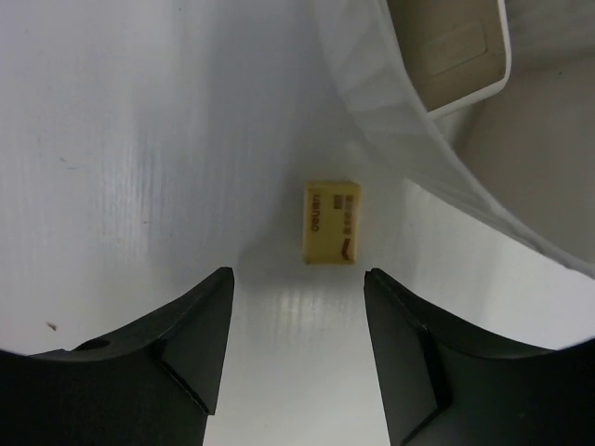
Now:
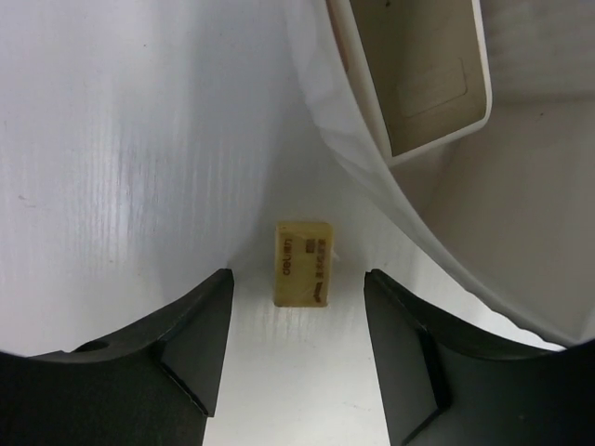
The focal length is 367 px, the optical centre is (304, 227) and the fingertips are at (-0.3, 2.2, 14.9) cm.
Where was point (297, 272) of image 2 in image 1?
[325, 228]
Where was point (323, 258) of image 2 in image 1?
[350, 214]
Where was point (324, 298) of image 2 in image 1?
[352, 256]
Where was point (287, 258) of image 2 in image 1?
[316, 214]
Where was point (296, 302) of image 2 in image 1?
[323, 259]
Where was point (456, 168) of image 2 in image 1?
[479, 129]
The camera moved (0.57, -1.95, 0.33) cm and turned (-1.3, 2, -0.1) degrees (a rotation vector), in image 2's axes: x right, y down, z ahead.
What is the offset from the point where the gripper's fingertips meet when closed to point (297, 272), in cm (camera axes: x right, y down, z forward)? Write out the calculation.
Match in image 1: (325, 228)
Lens distortion: small
Corrected for the turn = (325, 228) rotated by (1.3, -2, 0.1) degrees = (312, 220)
Disparity in y = 220 - 272 = -52 px
Pixels from centre = 220 - 227 = -7 px
Depth = (focal length × move down - pixels from centre × move ahead) / disparity = (367 × (-1.95) - (-7) × 0.33) / (-52) = (-715.65 - (-2.31)) / (-52) = -713.34 / (-52) = 13.7 cm
Right of the camera = (x - centre x) × depth / focal length = (297 - 304) × 13.7 / 367 = -0.3 cm
Down from the camera = (y - centre y) × depth / focal length = (272 - 227) × 13.7 / 367 = 1.7 cm
Offset = (right, down, depth) - fingertips = (-0.3, 1.7, 13.7) - (-0.3, 2.2, 14.9) = (0.0, -0.5, -1.2) cm
Between the fingers? maybe
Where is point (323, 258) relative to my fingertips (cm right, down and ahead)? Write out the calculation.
Match in image 1: (350, 214)
Lens distortion: small
Corrected for the turn = (350, 214) rotated by (1.3, -2, 0.1) degrees = (337, 206)
Disparity in y = 206 - 258 = -52 px
Pixels from centre = 206 - 227 = -21 px
Depth = (focal length × move down - pixels from centre × move ahead) / disparity = (367 × (-1.95) - (-21) × 0.33) / (-52) = (-715.65 - (-6.93)) / (-52) = -708.72 / (-52) = 13.6 cm
Right of the camera = (x - centre x) × depth / focal length = (323 - 304) × 13.6 / 367 = 0.7 cm
Down from the camera = (y - centre y) × depth / focal length = (258 - 227) × 13.6 / 367 = 1.1 cm
Offset = (right, down, depth) - fingertips = (0.7, 1.1, 13.6) - (-0.3, 2.2, 14.9) = (1.0, -1.1, -1.3) cm
Between the fingers? maybe
